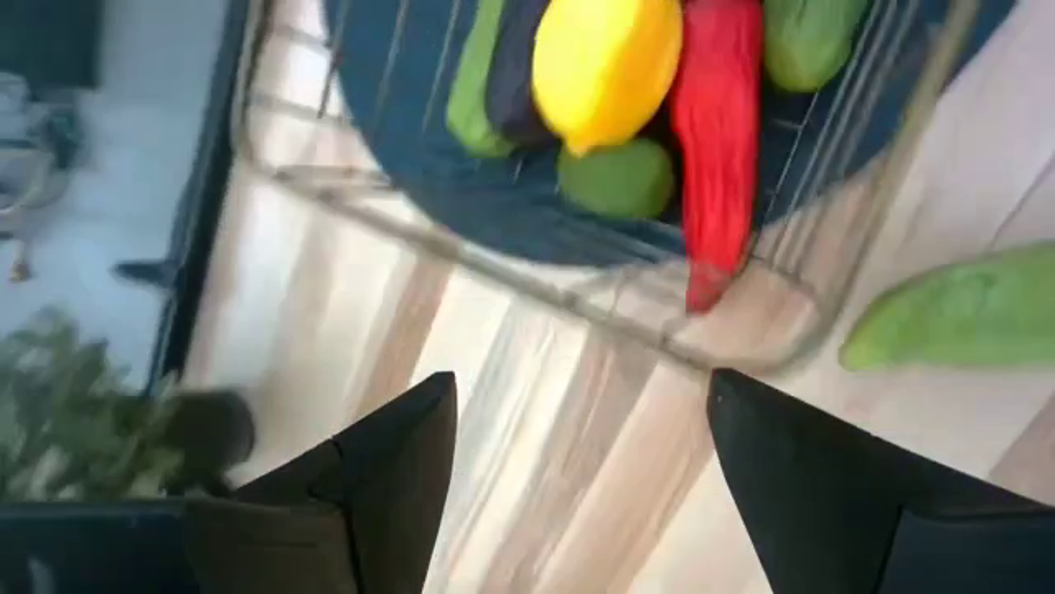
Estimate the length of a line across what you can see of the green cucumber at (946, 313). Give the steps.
Real span ≈ 3.4 cm
Edge pixels: (945, 266), (949, 364)
Span in the image = sqrt((949 - 945)^2 + (364 - 266)^2) = 98 px
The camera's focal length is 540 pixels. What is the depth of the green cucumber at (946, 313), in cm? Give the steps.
Distance = focal length * real span / span in the image = 540 * 3.4 / 98 = 18.7 cm
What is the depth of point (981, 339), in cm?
17.5
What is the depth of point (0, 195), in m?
0.515
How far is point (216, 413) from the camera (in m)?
0.415
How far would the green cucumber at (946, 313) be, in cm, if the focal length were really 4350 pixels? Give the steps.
Distance = focal length * real span / span in the image = 4350 * 3.4 / 98 = 150.9 cm
